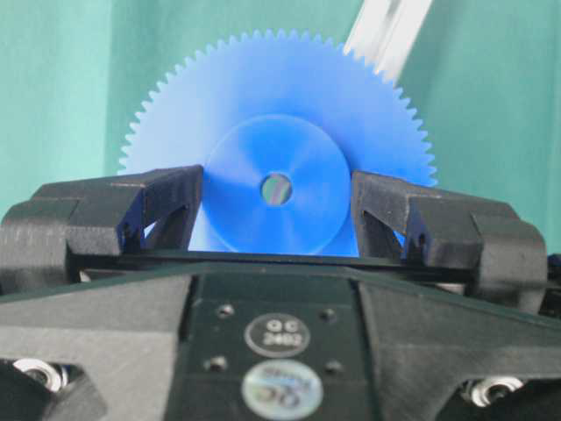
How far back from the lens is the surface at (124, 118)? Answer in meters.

roughly 0.299 meters

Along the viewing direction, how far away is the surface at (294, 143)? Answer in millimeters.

roughly 177 millimeters

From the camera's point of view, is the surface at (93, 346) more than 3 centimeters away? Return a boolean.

true

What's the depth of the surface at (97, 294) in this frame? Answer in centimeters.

roughly 9.3 centimeters

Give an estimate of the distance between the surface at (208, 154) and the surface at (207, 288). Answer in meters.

roughly 0.093 meters

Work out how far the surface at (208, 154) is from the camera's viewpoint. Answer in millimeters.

roughly 180 millimeters

